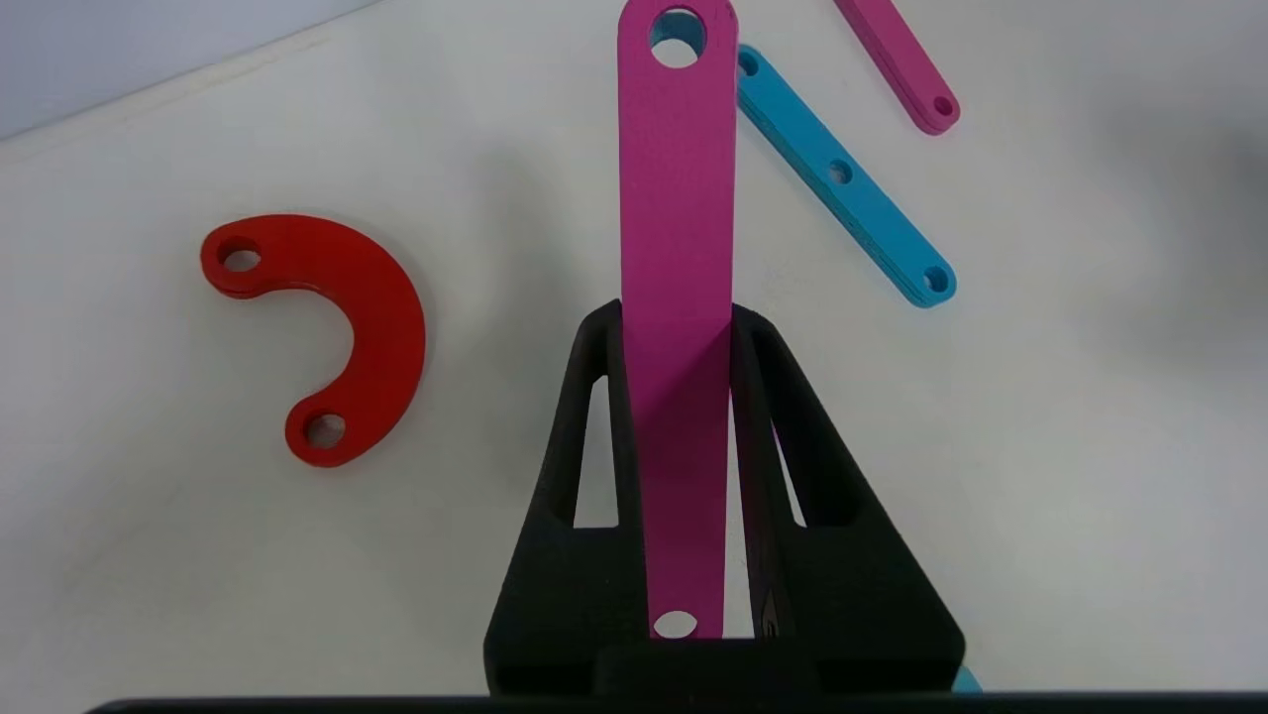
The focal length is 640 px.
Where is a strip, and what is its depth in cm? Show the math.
Location: (677, 197)
Edges: (622, 319), (731, 319)
Size in the image = 731 - 622 = 109 px
Actual size ≈ 1.9 cm
Distance from the camera = focal length · actual size / size in the image = 640 · 1.9 / 109 = 11.2 cm
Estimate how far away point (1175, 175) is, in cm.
27.9
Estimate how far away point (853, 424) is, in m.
0.203
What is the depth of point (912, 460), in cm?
20.6
